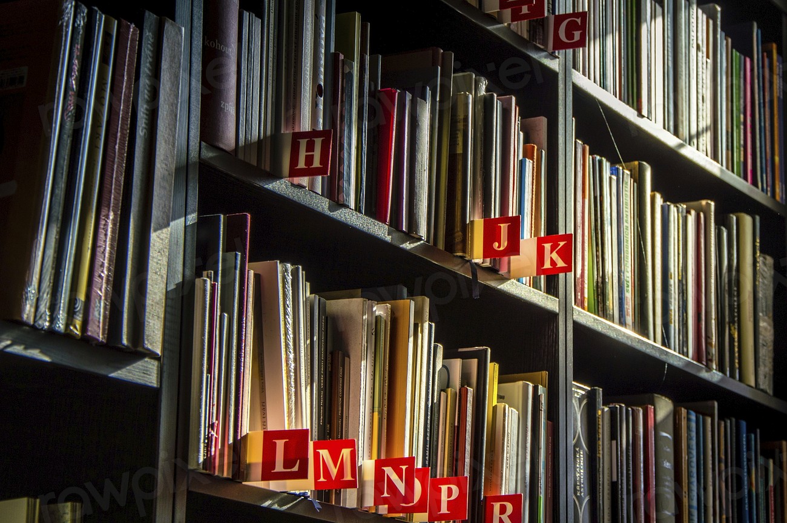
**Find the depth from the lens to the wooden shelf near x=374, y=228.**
Around 190.6 centimetres.

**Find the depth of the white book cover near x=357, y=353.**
Around 185.7 centimetres.

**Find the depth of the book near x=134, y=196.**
Around 156.5 centimetres.

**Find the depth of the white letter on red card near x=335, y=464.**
Around 174.8 centimetres.

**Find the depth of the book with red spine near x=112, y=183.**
Around 154.0 centimetres.

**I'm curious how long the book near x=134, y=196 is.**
Around 30.6 centimetres.

